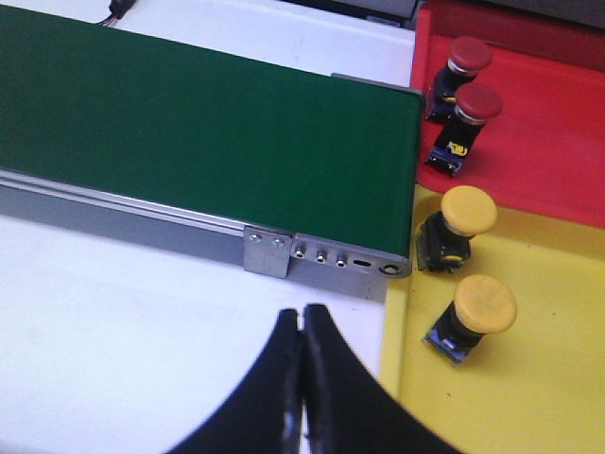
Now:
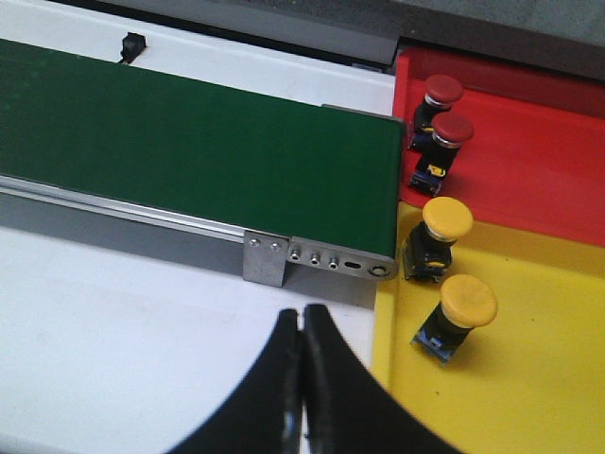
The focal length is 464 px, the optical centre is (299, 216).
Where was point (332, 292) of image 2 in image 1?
[339, 284]
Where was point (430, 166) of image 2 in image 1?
[451, 144]
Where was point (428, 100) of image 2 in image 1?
[451, 66]
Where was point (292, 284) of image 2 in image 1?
[297, 275]
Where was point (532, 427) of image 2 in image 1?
[547, 432]
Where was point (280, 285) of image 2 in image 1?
[283, 276]
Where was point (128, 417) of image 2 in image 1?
[124, 420]
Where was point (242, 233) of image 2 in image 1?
[241, 227]
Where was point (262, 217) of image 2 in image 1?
[263, 210]
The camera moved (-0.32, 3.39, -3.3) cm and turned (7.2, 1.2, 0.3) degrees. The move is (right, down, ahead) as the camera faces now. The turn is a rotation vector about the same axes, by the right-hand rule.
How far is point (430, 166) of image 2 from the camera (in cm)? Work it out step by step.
In image 1: (451, 144)
Lens distortion: small
Corrected for the turn = (451, 144) rotated by (-7.2, -1.2, -0.3) degrees = (438, 202)
Parallax in y = 202 - 166 = 36 px
Pixels from centre = 202 - 216 = -14 px
Depth = (focal length * move down - pixels from centre * move ahead) / parallax = (464 * 3.39 - (-14) * (-3.3)) / 36 = (1572.96 - 46.2) / 36 = 1526.76 / 36 = 42.4 cm
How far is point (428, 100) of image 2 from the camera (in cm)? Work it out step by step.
In image 1: (451, 66)
Lens distortion: small
Corrected for the turn = (451, 66) rotated by (-7.2, -1.2, -0.3) degrees = (435, 128)
Parallax in y = 128 - 100 = 28 px
Pixels from centre = 128 - 216 = -88 px
Depth = (focal length * move down - pixels from centre * move ahead) / parallax = (464 * 3.39 - (-88) * (-3.3)) / 28 = (1572.96 - 290.4) / 28 = 1282.56 / 28 = 45.8 cm
